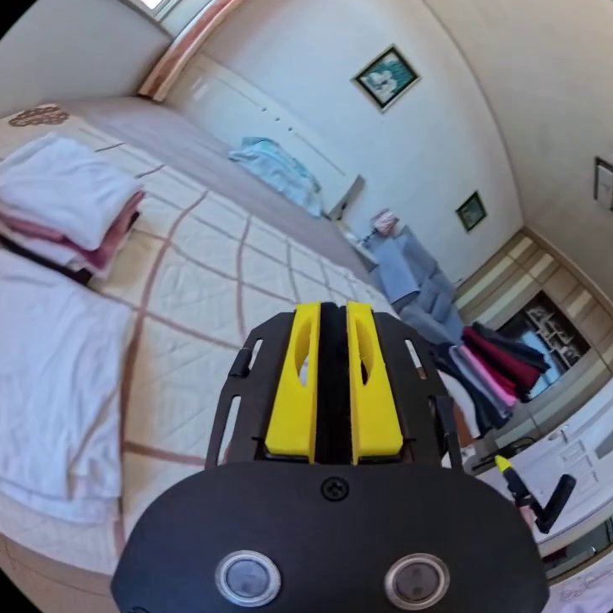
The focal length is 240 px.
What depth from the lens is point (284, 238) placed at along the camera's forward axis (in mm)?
1018

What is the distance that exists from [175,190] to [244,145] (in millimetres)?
1423

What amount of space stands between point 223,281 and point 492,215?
416.0 centimetres

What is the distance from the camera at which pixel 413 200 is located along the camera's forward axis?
100.34 inches

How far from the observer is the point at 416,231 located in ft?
9.350

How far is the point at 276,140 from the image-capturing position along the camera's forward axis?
181.5cm

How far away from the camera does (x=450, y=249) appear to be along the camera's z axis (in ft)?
10.436

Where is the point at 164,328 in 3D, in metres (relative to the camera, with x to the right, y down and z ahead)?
(-0.231, 0.035, 0.348)

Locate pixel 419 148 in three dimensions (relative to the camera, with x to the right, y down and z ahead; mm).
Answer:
(1230, -1778, 2109)

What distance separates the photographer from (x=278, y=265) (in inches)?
31.19

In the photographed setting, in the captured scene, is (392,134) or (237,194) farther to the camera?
(392,134)

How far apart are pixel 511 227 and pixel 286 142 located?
4068mm

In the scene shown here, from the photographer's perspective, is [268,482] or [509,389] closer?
[268,482]

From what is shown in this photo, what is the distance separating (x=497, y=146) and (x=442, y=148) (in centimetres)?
107.1

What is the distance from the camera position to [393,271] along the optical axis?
2.383m

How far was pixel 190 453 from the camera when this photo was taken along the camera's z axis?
246 millimetres

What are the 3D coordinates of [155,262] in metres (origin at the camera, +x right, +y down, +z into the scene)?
(-0.306, -0.088, 0.424)

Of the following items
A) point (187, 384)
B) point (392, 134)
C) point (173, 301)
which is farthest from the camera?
point (392, 134)

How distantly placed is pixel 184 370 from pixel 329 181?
7.567 ft

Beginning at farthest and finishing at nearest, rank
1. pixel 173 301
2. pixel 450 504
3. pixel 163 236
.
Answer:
1. pixel 163 236
2. pixel 173 301
3. pixel 450 504

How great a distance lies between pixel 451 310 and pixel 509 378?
330.5 centimetres

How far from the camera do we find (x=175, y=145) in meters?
0.949

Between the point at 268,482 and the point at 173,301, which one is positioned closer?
the point at 268,482
